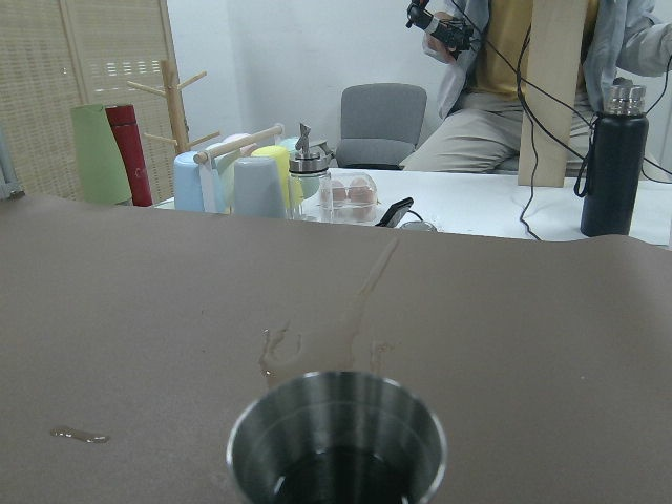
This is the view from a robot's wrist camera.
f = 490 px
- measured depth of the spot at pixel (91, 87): 151 centimetres.
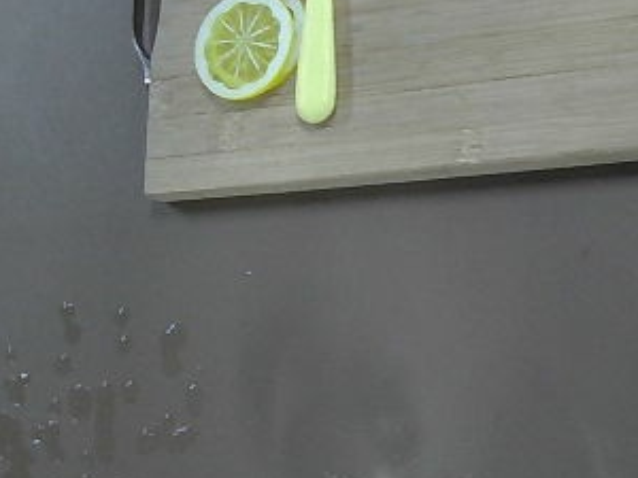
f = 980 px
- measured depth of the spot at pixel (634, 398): 42 centimetres.
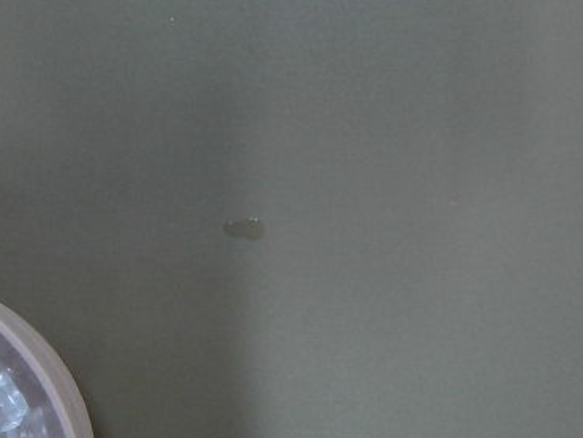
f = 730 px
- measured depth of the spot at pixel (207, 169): 39 centimetres.
